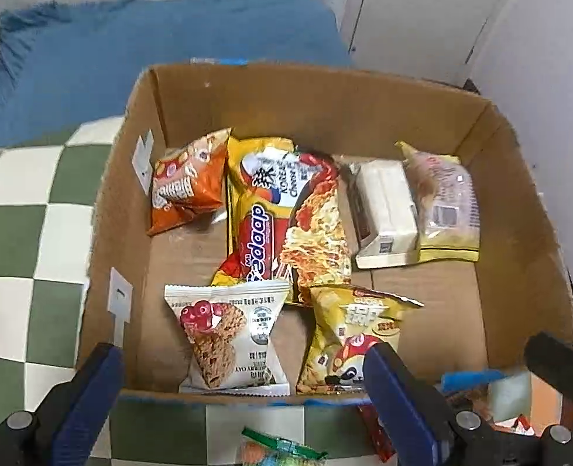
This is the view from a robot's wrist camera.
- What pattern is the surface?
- Green-and-white checkered
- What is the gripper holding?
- Nothing clearly visible
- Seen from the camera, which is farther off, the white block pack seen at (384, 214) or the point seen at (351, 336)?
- The white block pack
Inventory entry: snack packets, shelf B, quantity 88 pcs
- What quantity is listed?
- 88 pcs
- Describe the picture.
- An open cardboard box holding several snack packets sits on a green-and-white checkered surface, with black gripper fingers in the foreground.
